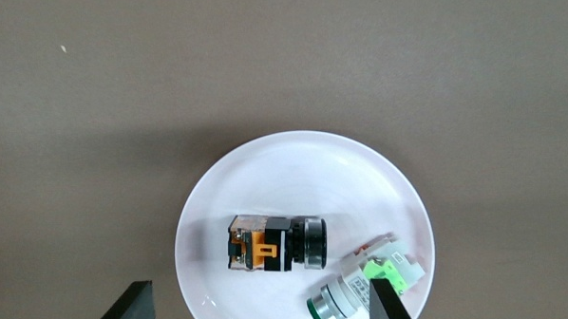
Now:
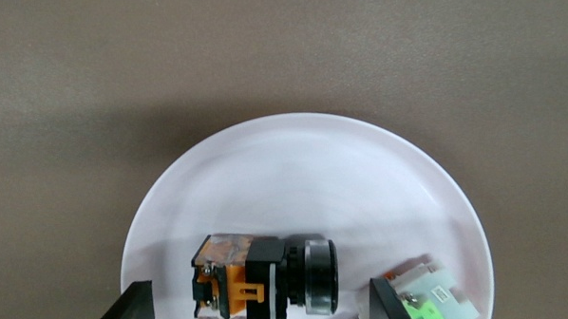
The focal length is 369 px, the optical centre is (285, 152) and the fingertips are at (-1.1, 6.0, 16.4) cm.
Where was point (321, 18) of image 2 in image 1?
[319, 66]
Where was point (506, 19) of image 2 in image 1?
[444, 70]
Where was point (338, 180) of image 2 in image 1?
[329, 178]
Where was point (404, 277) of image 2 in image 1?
[373, 246]
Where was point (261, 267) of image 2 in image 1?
[275, 233]
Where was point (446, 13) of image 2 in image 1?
[404, 65]
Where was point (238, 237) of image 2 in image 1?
[257, 217]
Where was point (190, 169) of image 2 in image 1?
[225, 168]
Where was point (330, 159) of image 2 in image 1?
[324, 164]
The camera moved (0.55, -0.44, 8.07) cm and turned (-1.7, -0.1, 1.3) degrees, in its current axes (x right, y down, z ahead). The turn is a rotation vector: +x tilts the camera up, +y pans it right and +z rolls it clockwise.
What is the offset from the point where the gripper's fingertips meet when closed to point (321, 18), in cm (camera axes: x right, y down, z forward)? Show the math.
Same point in image 1: (319, 66)
Lens distortion: small
Without the rotation = (319, 66) rotated by (1.7, 0.1, -1.3) degrees = (318, 54)
Disparity in y = 54 - 18 = 36 px
Pixels from centre = 54 - 152 = -98 px
Depth = (focal length · move down - pixels from centre · move ahead) / disparity = (369 · (-0.44) - (-98) · 8.07) / 36 = (-162.36 - (-790.86)) / 36 = 628.5 / 36 = 17.5 cm
Right of the camera = (x - centre x) · depth / focal length = (321 - 285) · 17.5 / 369 = 1.7 cm
Down from the camera = (y - centre y) · depth / focal length = (18 - 152) · 17.5 / 369 = -6.4 cm
Offset = (right, down, depth) - fingertips = (1.7, -6.4, 17.5) - (-1.1, 6.0, 16.4) = (2.8, -12.4, 1.1) cm
Between the fingers? no
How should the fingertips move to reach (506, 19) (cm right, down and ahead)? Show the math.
Same point in image 1: (444, 70)
Lens distortion: small
Without the rotation = (444, 70) rotated by (1.7, 0.1, -1.3) degrees = (444, 55)
Disparity in x = 444 - 506 = -62 px
Pixels from centre = 444 - 285 = 159 px
Depth = (focal length · move right - pixels from centre · move ahead) / disparity = (369 · 0.55 - 159 · 8.07) / (-62) = (202.95 - 1283.13) / (-62) = -1080.18 / (-62) = 17.4 cm
Right of the camera ≈ 10.6 cm
Down from the camera ≈ -6.4 cm
Offset = (right, down, depth) - fingertips = (10.6, -6.4, 17.4) - (-1.1, 6.0, 16.4) = (11.7, -12.4, 1.0) cm
Between the fingers? no
